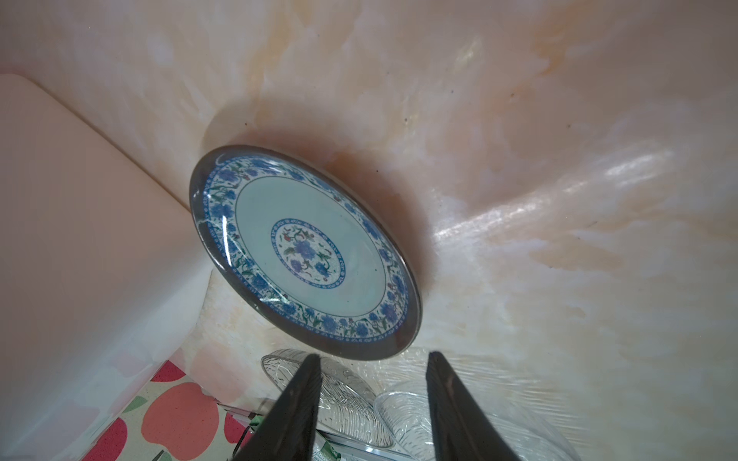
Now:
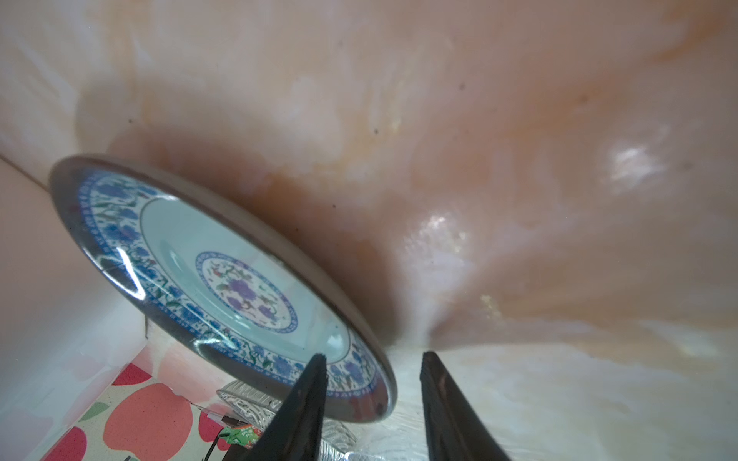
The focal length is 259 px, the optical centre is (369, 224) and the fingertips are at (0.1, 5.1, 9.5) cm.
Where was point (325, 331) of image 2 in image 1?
[366, 277]
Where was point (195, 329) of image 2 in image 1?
[261, 295]
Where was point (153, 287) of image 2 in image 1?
[235, 258]
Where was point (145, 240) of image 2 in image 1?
[236, 217]
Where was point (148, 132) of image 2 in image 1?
[257, 131]
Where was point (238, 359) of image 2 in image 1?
[294, 320]
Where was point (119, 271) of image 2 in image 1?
[214, 244]
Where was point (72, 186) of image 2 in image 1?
[207, 169]
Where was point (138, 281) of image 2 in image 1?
[227, 251]
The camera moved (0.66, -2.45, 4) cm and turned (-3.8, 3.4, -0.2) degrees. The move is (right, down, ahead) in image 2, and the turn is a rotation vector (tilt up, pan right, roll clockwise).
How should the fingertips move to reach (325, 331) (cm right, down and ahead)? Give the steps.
Same point in image 1: (366, 277)
Lens distortion: small
Corrected for the turn = (366, 277) rotated by (3.8, -3.4, 0.2) degrees = (351, 259)
Disparity in y = 259 - 331 = -72 px
Pixels from centre = 259 - 224 = 35 px
Depth = (focal length * move down - pixels from centre * move ahead) / disparity = (259 * (-2.45) - 35 * 4) / (-72) = (-634.55 - 140) / (-72) = -774.55 / (-72) = 10.8 cm
Right of the camera: about -1.8 cm
Down from the camera: about 4.2 cm
Offset = (right, down, depth) - fingertips = (-1.8, 4.2, 10.8) - (0.1, 5.1, 9.5) = (-1.9, -0.9, 1.3) cm
Between the fingers? no
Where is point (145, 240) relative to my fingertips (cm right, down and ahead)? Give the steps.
Same point in image 1: (236, 217)
Lens distortion: small
Corrected for the turn = (236, 217) rotated by (3.8, -3.4, 0.2) degrees = (215, 199)
Disparity in x = 215 - 145 = 70 px
Pixels from centre = 215 - 369 = -154 px
Depth = (focal length * move right - pixels from centre * move ahead) / disparity = (259 * 0.66 - (-154) * 4) / 70 = (170.94 - (-616)) / 70 = 786.94 / 70 = 11.2 cm
Right of the camera = (x - centre x) * depth / focal length = (145 - 369) * 11.2 / 259 = -9.7 cm
Down from the camera = (y - centre y) * depth / focal length = (240 - 224) * 11.2 / 259 = 0.7 cm
Offset = (right, down, depth) - fingertips = (-9.7, 0.7, 11.2) - (0.1, 5.1, 9.5) = (-9.8, -4.4, 1.7) cm
Between the fingers? no
